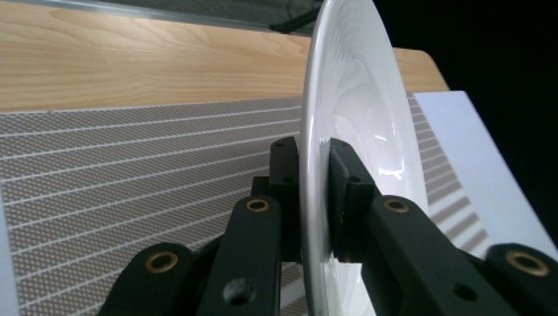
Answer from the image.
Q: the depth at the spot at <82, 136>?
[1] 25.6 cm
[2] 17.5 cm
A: 2
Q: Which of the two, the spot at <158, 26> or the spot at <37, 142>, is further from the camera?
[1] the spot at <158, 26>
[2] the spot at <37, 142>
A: 1
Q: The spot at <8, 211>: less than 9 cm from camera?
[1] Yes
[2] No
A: 2
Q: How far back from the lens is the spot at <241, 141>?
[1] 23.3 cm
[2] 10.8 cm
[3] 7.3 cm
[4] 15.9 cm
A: 1
